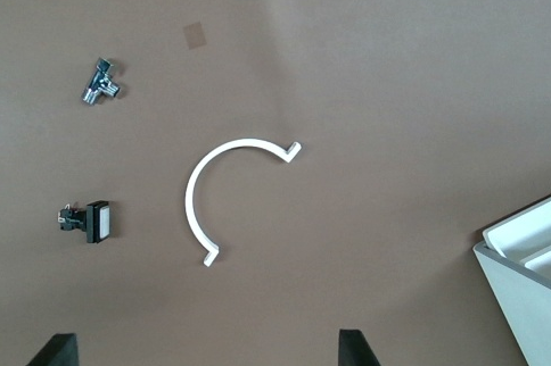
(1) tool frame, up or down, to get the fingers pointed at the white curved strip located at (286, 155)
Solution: up
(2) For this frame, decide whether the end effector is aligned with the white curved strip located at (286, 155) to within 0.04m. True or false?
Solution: False.
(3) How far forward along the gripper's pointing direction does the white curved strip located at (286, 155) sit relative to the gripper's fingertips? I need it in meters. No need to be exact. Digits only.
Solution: 0.41
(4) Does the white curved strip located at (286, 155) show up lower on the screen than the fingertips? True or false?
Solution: False.
